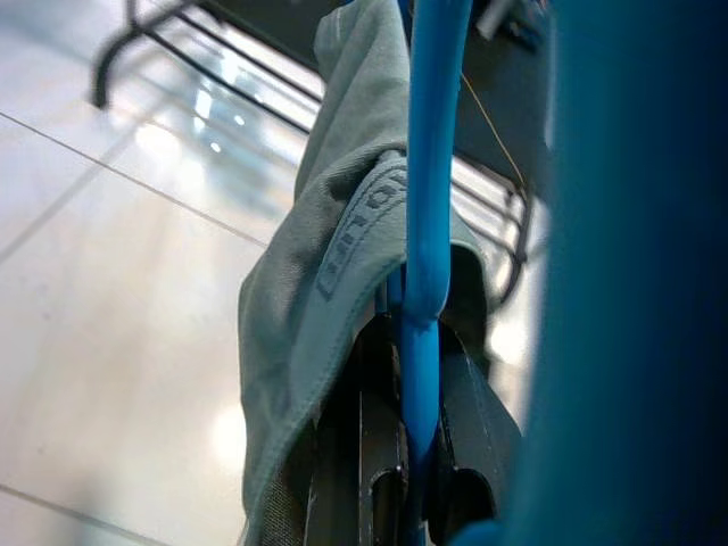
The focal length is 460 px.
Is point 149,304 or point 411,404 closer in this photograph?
point 411,404

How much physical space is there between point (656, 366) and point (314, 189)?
0.316 ft

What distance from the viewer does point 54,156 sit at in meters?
0.84

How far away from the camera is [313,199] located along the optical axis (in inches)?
5.10

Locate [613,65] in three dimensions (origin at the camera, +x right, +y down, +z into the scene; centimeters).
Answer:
(2.9, -2.3, 5.4)

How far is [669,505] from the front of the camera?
56mm

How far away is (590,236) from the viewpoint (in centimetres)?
5.8

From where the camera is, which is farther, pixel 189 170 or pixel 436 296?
pixel 189 170

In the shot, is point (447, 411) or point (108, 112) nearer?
point (447, 411)

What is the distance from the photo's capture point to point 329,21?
25.3 cm

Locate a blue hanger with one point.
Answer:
[432,171]

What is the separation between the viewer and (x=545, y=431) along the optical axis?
0.207ft

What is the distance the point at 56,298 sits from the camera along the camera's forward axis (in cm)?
71.9

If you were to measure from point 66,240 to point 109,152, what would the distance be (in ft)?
0.68

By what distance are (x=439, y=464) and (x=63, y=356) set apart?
2.536 feet

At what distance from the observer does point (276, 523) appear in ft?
0.25

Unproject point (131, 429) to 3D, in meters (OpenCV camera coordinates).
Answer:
(-0.334, 0.238, 0.665)

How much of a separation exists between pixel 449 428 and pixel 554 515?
17 millimetres
